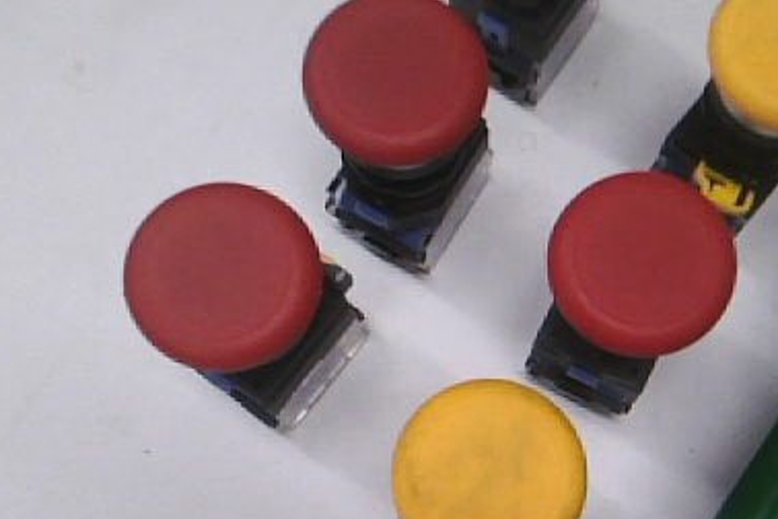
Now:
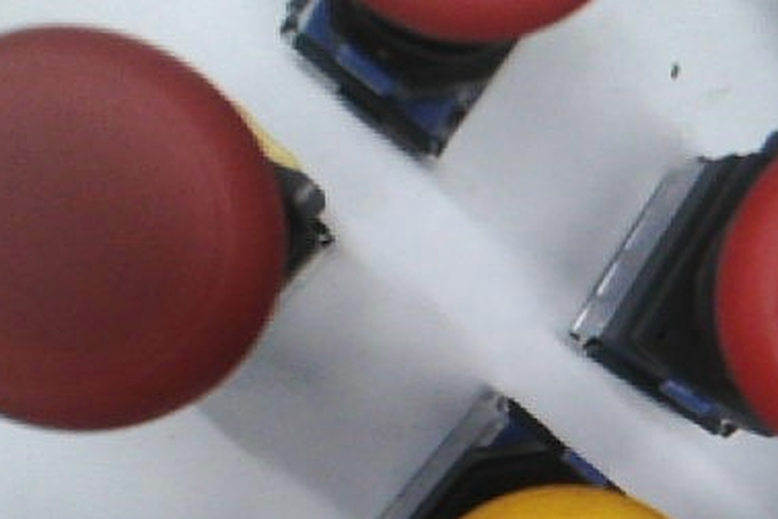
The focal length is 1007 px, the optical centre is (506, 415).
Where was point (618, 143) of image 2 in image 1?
[542, 251]
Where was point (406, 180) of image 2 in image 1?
[412, 289]
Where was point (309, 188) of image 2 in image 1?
[343, 274]
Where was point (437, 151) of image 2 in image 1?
[427, 267]
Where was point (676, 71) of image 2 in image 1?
hidden
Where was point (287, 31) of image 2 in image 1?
[329, 206]
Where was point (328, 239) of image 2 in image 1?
[362, 319]
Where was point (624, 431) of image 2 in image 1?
hidden
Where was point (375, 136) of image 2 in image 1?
[390, 266]
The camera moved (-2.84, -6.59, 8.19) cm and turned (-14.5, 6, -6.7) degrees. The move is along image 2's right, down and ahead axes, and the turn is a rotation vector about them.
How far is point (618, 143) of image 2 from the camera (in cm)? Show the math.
Match in image 1: (542, 251)
Lens distortion: small
Without the rotation = (542, 251) rotated by (14.5, -6, 6.7) degrees = (471, -28)
Disparity in y = -28 − 143 = -171 px
Pixels from centre = -28 − 415 = -443 px
Depth = (focal length × move down − pixels from centre × move ahead) / disparity = (1007 × (-6.59) − (-443) × 8.19) / (-171) = (-6636.13 − (-3628.17)) / (-171) = -3007.96 / (-171) = 17.6 cm
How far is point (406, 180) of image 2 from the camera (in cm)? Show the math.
Match in image 1: (412, 289)
Lens distortion: small
Without the rotation = (412, 289) rotated by (14.5, -6, 6.7) degrees = (326, -6)
Disparity in y = -6 − 180 = -186 px
Pixels from centre = -6 − 415 = -421 px
Depth = (focal length × move down − pixels from centre × move ahead) / disparity = (1007 × (-6.59) − (-421) × 8.19) / (-186) = (-6636.13 − (-3447.99)) / (-186) = -3188.14 / (-186) = 17.1 cm
